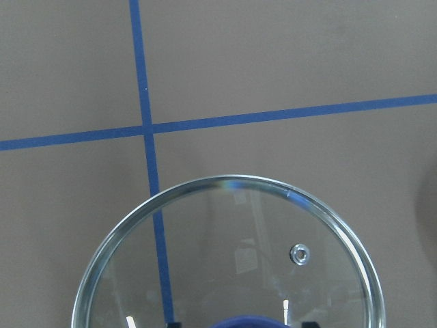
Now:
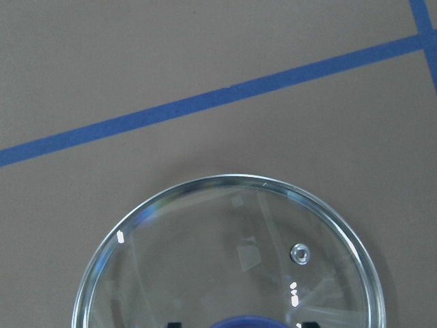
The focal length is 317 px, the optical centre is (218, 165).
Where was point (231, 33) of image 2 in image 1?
[28, 107]
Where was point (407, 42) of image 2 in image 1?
[136, 128]
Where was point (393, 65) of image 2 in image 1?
[125, 141]
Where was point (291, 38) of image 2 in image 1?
[64, 115]
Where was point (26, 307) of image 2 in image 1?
out of view
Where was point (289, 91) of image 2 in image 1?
[56, 147]
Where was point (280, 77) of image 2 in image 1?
[53, 137]
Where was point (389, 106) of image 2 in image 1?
[117, 166]
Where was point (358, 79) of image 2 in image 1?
[101, 146]
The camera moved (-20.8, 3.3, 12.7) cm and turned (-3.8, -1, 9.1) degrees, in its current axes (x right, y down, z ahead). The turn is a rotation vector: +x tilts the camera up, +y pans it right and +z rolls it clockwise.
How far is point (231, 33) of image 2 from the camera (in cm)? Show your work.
In image 1: (28, 107)
Lens distortion: small
Without the rotation = (28, 107) rotated by (3.8, 1, -9.1) degrees = (25, 116)
Parallax in x = 25 - 231 = -206 px
Pixels from centre = 25 - 218 = -193 px
Depth = (focal length × move right - pixels from centre × move ahead) / parallax = (317 × (-20.8) - (-193) × 12.7) / (-206) = (-6593.6 - (-2451.1)) / (-206) = -4142.5 / (-206) = 20.1 cm
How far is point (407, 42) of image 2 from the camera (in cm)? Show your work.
In image 1: (136, 128)
Lens distortion: small
Without the rotation = (136, 128) rotated by (3.8, 1, -9.1) degrees = (135, 120)
Parallax in x = 135 - 407 = -272 px
Pixels from centre = 135 - 218 = -83 px
Depth = (focal length × move right - pixels from centre × move ahead) / parallax = (317 × (-20.8) - (-83) × 12.7) / (-272) = (-6593.6 - (-1054.1)) / (-272) = -5539.5 / (-272) = 20.4 cm
